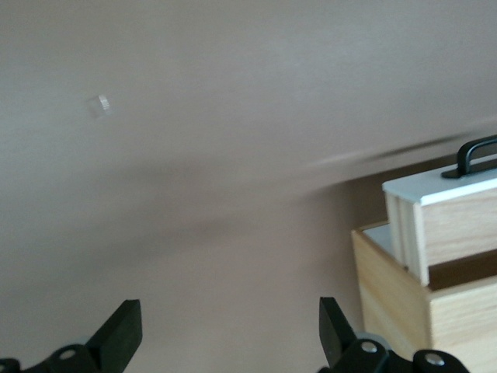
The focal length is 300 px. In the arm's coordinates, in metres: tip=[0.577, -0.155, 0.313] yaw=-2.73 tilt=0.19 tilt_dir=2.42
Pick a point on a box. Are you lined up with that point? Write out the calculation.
Box: pixel (447, 314)
Spot straight below the gripper: (227, 177)
Offset right in the image ≈ 0.230 m
Offset up in the image ≈ -0.113 m
Image right, in the arm's axes = (cos(yaw), sin(yaw)) = (cos(-2.73), sin(-2.73)) = (-0.916, -0.400)
Image up, in the arm's axes = (-sin(yaw), cos(yaw)) = (0.400, -0.916)
Move = offset right * image right + offset up * image up = 0.230 * (-0.916, -0.400) + (-0.113) * (0.400, -0.916) = (-0.256, 0.012) m
Target = tip + move = (0.577, -0.155) + (-0.256, 0.012) = (0.321, -0.143) m
Distance to move = sqrt((-0.256)^2 + 0.012^2) = 0.256 m
Lined up (within 0.02 m)? 0.256 >= 0.02, so no
